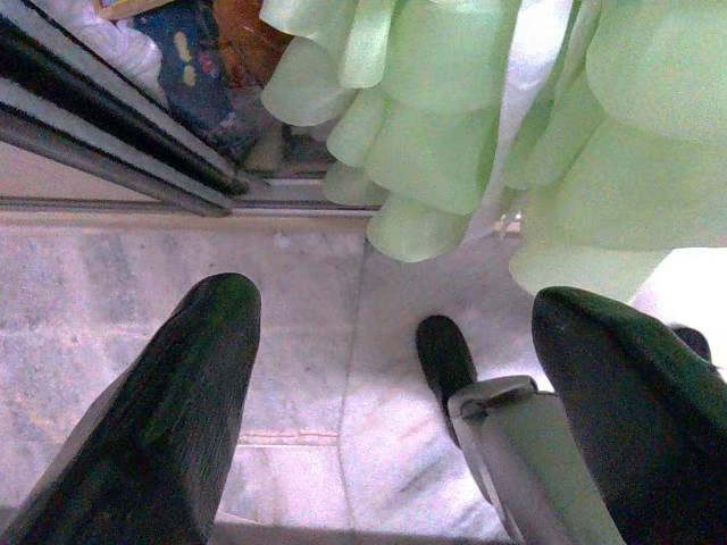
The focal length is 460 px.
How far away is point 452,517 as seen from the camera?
0.664 meters

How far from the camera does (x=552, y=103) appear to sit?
0.185 meters

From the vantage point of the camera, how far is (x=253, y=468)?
69.4cm

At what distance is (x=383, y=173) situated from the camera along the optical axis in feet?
0.879

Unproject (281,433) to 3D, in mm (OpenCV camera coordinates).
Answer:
(-124, 233, 666)

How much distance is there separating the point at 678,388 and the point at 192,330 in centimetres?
7.1

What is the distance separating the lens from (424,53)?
0.178m

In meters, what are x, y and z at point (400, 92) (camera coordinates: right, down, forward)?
(0.015, -0.079, 0.204)

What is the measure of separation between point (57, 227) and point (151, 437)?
0.751m

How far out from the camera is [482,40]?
6.56 inches

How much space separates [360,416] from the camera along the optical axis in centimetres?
68.6

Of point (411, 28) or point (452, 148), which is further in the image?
point (452, 148)

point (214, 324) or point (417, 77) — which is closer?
point (214, 324)

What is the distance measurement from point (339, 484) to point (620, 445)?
26.87 inches

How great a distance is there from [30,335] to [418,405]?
58.6cm

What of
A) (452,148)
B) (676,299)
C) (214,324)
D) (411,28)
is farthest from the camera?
(676,299)

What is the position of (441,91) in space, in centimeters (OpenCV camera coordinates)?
(3.1, -7.7, 19.6)

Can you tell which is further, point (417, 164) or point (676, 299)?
point (676, 299)

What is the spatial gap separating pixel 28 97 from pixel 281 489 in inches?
24.39

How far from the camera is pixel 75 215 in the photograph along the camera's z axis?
64.8 cm

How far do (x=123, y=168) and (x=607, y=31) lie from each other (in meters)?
0.328

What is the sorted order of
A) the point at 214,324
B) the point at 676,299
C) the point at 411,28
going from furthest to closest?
1. the point at 676,299
2. the point at 411,28
3. the point at 214,324

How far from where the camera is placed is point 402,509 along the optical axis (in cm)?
67.6
